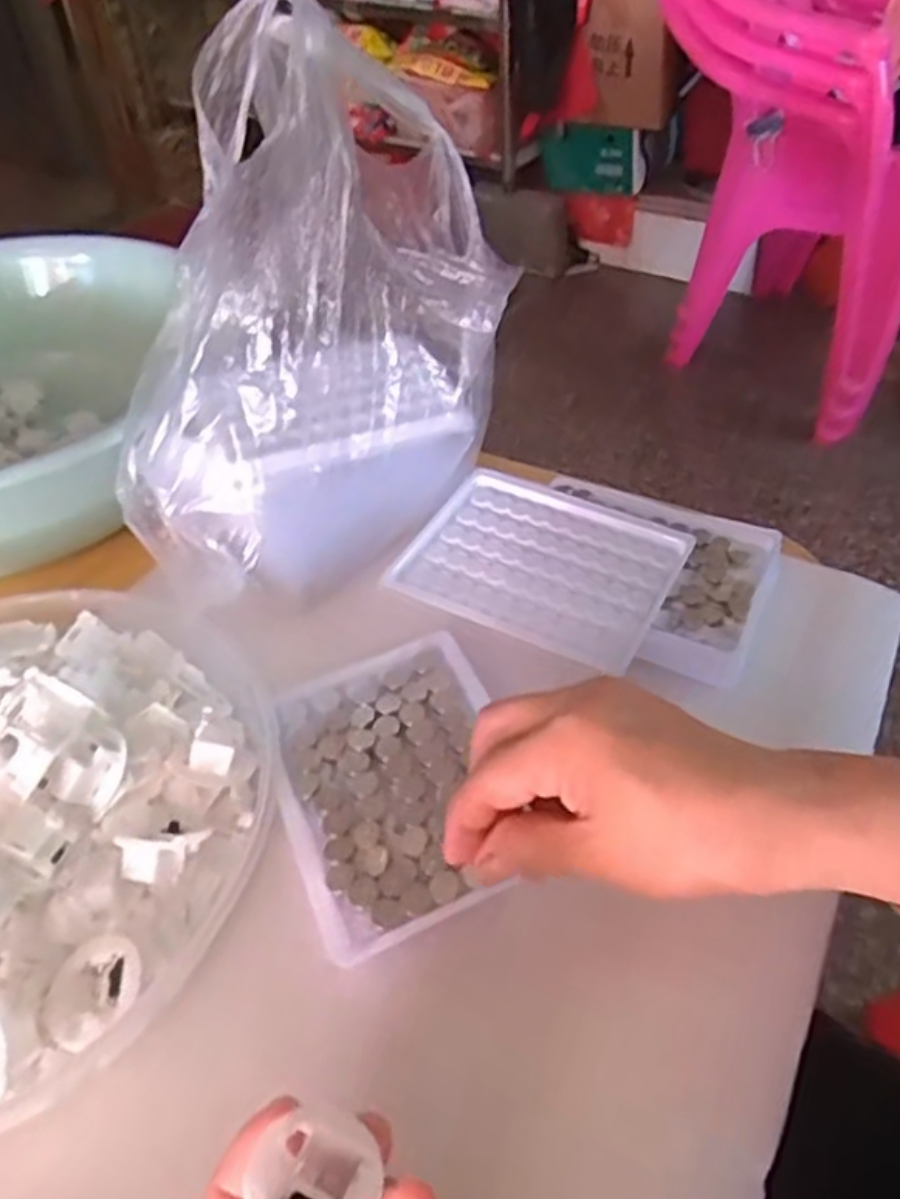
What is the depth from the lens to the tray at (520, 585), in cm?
45.9
